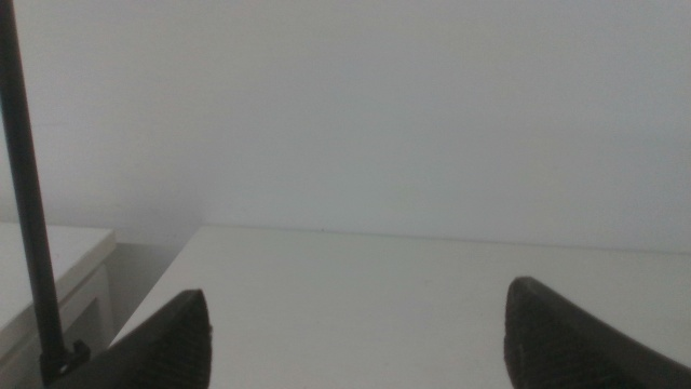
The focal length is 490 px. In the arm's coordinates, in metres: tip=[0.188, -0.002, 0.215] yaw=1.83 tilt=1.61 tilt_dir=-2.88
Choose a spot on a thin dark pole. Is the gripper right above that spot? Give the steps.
Thin dark pole: pixel (27, 195)
Going straight down, the gripper lands: below the image
Offset right in the image ≈ -0.253 m
Offset up in the image ≈ 0.266 m
Image right, in the arm's axes = (cos(yaw), sin(yaw)) = (cos(1.83), sin(1.83)) = (-0.256, 0.967)
Image up, in the arm's axes = (-sin(yaw), cos(yaw)) = (-0.967, -0.256)
Move = offset right × image right + offset up × image up = -0.253 × (-0.256, 0.967) + 0.266 × (-0.967, -0.256) = (-0.192, -0.313) m
Goal = tip + move = (0.188, -0.002) + (-0.192, -0.313) = (-0.004, -0.315) m
Length of the move = √((-0.192)² + (-0.313)²) = 0.367 m
Lined up (within 0.02 m)? 0.367 ≥ 0.02, so no
